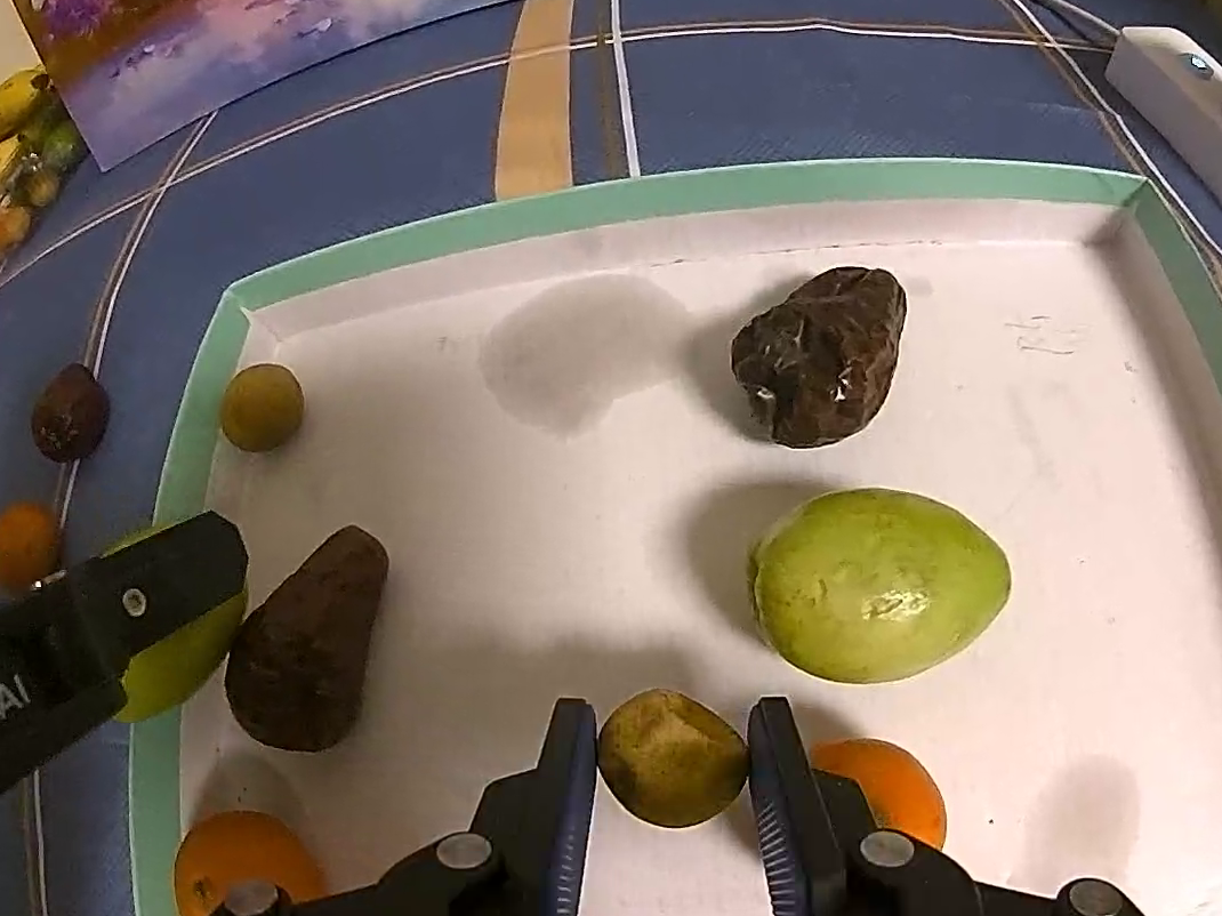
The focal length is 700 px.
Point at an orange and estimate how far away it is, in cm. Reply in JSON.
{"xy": [898, 788], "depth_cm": 11.4}
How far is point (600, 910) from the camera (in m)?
0.137
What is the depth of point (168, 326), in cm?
21.7
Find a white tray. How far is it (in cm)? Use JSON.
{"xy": [524, 411], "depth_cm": 18.0}
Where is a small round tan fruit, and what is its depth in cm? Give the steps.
Position in the image: (669, 756)
Opposite edges: (617, 706), (721, 810)
Apparent size = √((721 - 617)² + (810 - 706)²) = 147 px
Physical size ≈ 2.5 cm
Distance = focal length × physical size / apparent size = 700 × 2.5 / 147 = 11.9 cm
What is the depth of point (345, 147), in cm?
23.4
